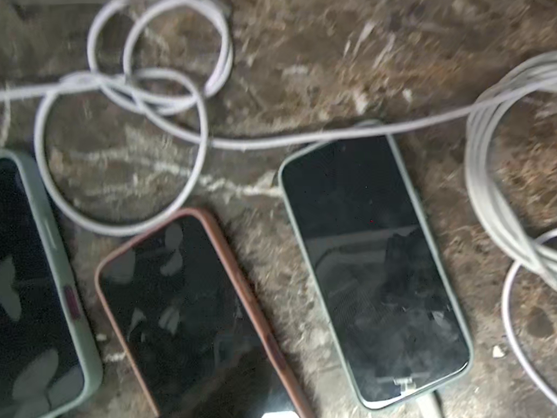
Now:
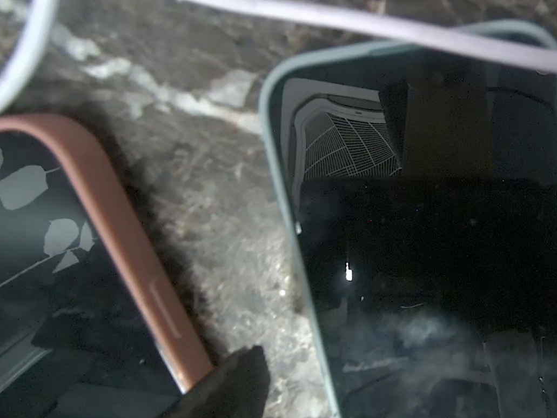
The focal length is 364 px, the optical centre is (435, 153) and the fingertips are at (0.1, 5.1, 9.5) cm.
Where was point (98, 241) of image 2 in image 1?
[219, 262]
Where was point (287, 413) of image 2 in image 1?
[307, 345]
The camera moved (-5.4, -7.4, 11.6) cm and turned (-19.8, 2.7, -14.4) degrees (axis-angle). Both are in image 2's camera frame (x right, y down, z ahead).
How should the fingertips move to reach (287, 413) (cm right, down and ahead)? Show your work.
Same point in image 1: (307, 345)
Lens distortion: small
With the camera's turn undone = (307, 345) rotated by (19.8, -2.7, 14.4) degrees = (275, 172)
Shift in y = 172 - 413 = -241 px
Pixels from centre = 172 - 153 = 19 px
Depth = (focal length * move down - pixels from centre * move ahead) / shift = (364 * (-7.4) - 19 * 11.6) / (-241) = (-2693.6 - 220.4) / (-241) = -2914 / (-241) = 12.1 cm
Right of the camera ≈ -4.9 cm
Down from the camera ≈ 8.0 cm
From the fingertips = (right, down, depth) - fingertips = (-4.9, 8.0, 12.1) - (0.1, 5.1, 9.5) = (-5.0, 2.9, 2.6) cm
Is that point where the fingertips would close? no
